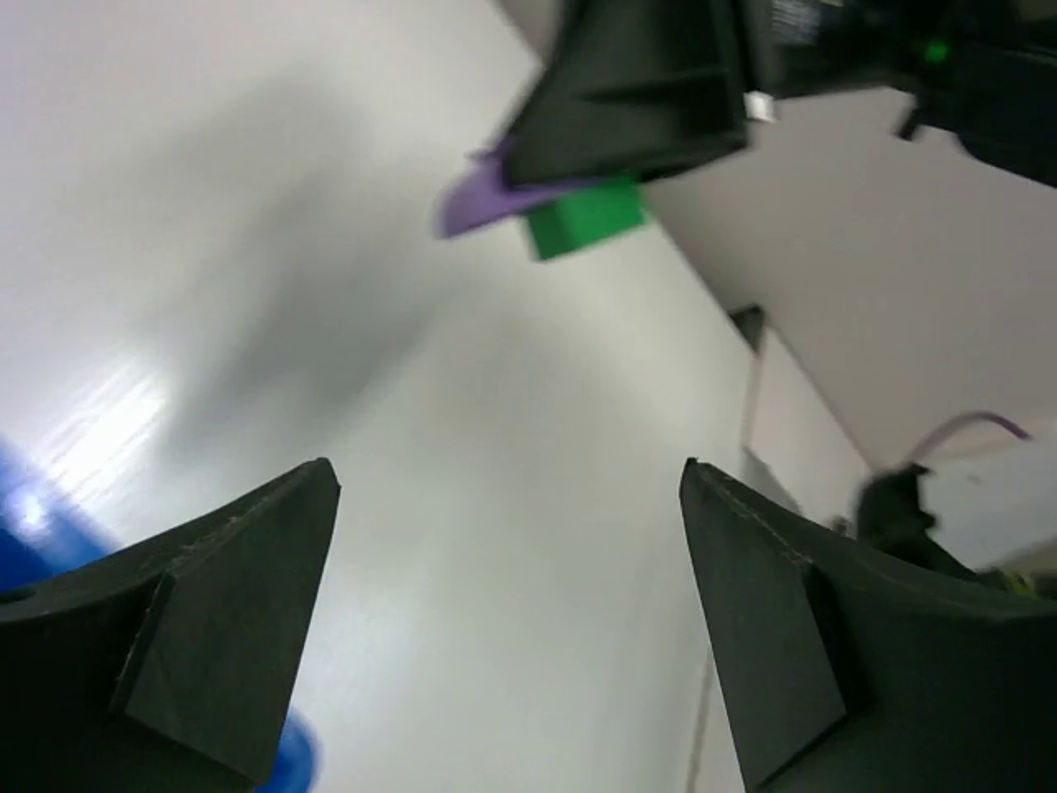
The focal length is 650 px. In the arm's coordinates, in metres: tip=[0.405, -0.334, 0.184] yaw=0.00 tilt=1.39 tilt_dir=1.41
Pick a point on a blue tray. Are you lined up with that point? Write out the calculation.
Blue tray: at (50, 537)
Going straight down, the gripper lands at: (234, 587)
Error right in the picture ≈ -0.074 m
Error up in the picture ≈ -0.008 m (measured in the arm's xy plane; from this camera angle, the point appears above the landing spot)
Picture right, in the arm's axes = (cos(yaw), sin(yaw)) = (cos(0.00), sin(0.00)) = (1.000, 0.000)
Picture up, in the arm's axes = (-sin(yaw), cos(yaw)) = (0.000, 1.000)
Move = error right × picture right + error up × picture up = -0.074 × (1.000, 0.000) + (-0.008) × (0.000, 1.000) = (-0.074, -0.008) m
New position = tip + move = (0.405, -0.334) + (-0.074, -0.008) = (0.331, -0.342) m
Distance to move = √((-0.074)² + (-0.008)²) = 0.074 m
Lined up (within 0.02 m)? 0.074 ≥ 0.02, so no
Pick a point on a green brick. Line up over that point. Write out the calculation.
Green brick: at (588, 215)
Going straight down, the gripper lands at: (234, 587)
Error right in the picture ≈ 0.034 m
Error up in the picture ≈ 0.099 m
Picture right, in the arm's axes = (cos(yaw), sin(yaw)) = (cos(0.00), sin(0.00)) = (1.000, 0.000)
Picture up, in the arm's axes = (-sin(yaw), cos(yaw)) = (0.000, 1.000)
Move = error right × picture right + error up × picture up = 0.034 × (1.000, 0.000) + 0.099 × (0.000, 1.000) = (0.034, 0.099) m
New position = tip + move = (0.405, -0.334) + (0.034, 0.099) = (0.439, -0.235) m
Distance to move = √(0.034² + 0.099²) = 0.105 m
Lined up already (within 0.02 m)? 0.105 ≥ 0.02, so no
